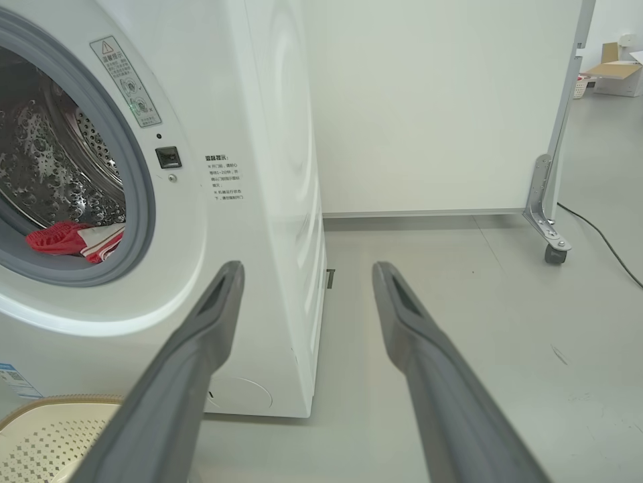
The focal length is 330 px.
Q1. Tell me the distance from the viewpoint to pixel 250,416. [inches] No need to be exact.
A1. roughly 21 in

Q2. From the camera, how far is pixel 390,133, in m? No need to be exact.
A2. roughly 0.86 m

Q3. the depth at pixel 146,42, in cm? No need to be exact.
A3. roughly 26 cm

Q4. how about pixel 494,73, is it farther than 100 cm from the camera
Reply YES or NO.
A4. NO

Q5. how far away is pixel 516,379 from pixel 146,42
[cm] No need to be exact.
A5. roughly 70 cm

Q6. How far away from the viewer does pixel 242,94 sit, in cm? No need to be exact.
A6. roughly 27 cm

